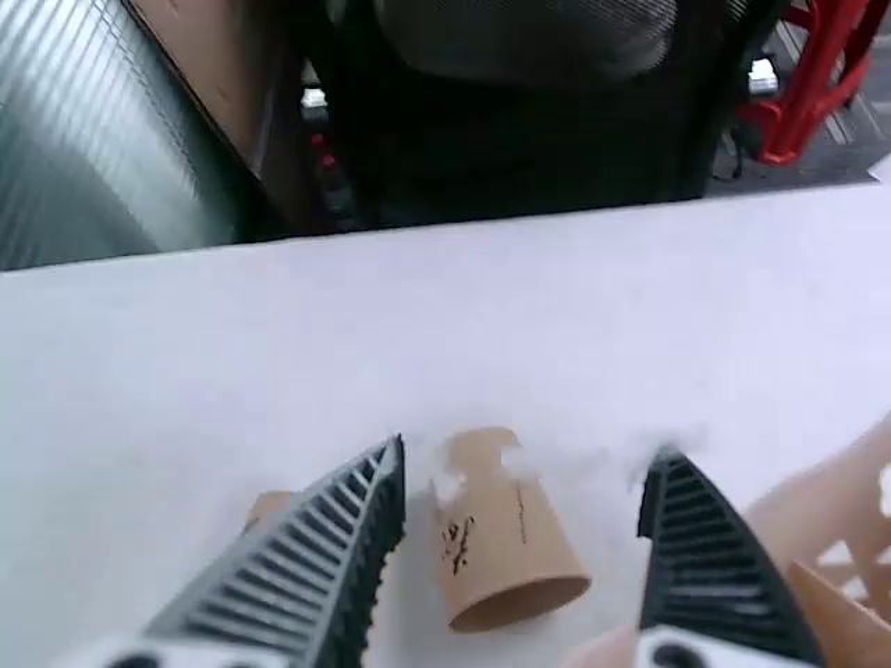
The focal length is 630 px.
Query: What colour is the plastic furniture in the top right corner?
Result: It is red.
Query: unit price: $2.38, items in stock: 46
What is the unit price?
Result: $2.38
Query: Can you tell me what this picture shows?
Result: A gripper with ribbed dark fingers is reaching over a white tabletop towards a tan, cup-like object with dark markings, with a hand at the right and a dark chair behind the table.
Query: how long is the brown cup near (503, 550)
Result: 9.5cm.
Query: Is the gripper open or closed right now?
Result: The gripper is open.
